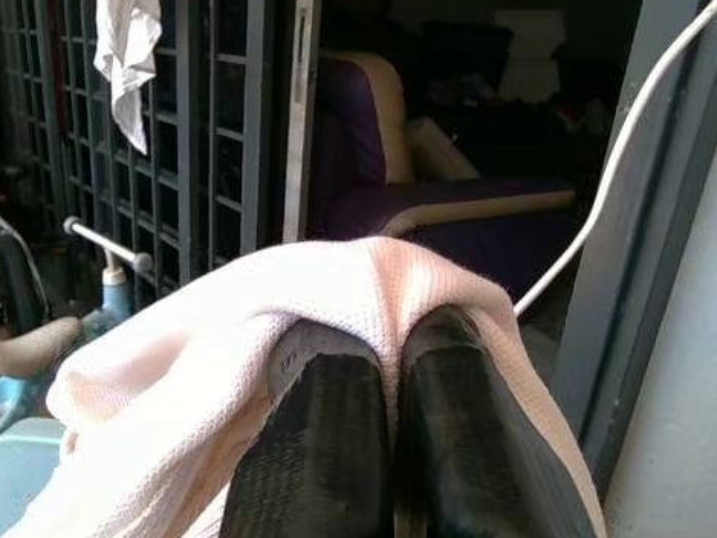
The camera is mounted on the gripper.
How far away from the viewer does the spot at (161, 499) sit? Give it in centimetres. The camera's distance to the spot at (161, 499) comes out to 9 cm.
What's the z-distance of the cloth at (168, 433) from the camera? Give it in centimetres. Looking through the camera, the cloth at (168, 433) is about 9 cm away.
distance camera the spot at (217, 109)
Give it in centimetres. Seen from the camera, the spot at (217, 109) lies at a depth of 119 cm.
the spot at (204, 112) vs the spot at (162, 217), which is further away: As for the spot at (204, 112) and the spot at (162, 217), the farther away is the spot at (162, 217).
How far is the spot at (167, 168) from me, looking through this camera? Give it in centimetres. The camera depth at the spot at (167, 168) is 135 cm.
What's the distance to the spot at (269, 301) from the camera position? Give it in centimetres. From the viewpoint of this photo, the spot at (269, 301) is 9 cm away.
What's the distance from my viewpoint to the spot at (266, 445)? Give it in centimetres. The distance between the lens and the spot at (266, 445) is 6 cm.
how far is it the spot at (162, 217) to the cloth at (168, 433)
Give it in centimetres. A straight line from the spot at (162, 217) to the cloth at (168, 433) would be 138 cm long.
